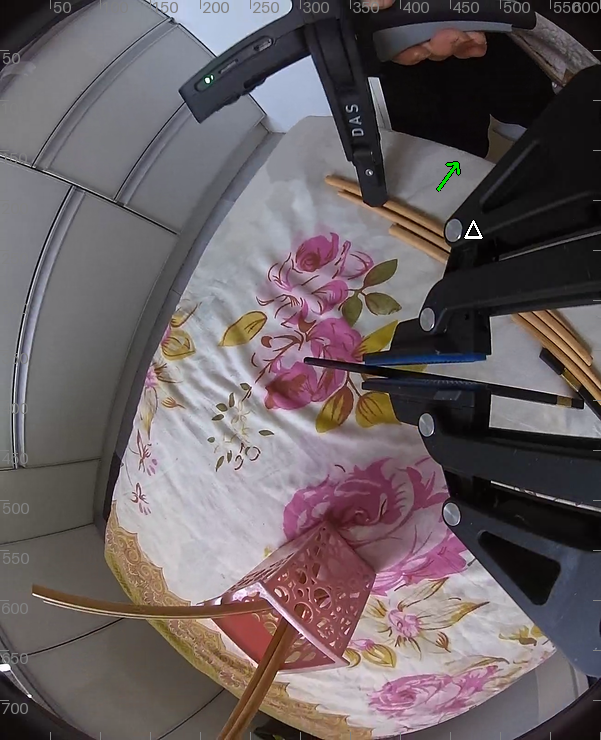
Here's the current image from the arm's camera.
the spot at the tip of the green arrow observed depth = 16.7 cm
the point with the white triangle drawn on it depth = 5.5 cm
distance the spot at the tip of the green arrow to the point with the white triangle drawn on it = 20.0 cm
